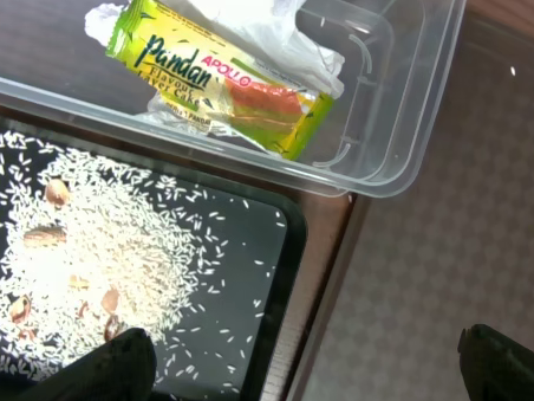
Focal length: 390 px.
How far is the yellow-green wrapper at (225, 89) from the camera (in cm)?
23.3
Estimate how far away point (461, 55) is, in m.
0.300
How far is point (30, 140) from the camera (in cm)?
26.5
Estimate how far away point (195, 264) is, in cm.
28.2
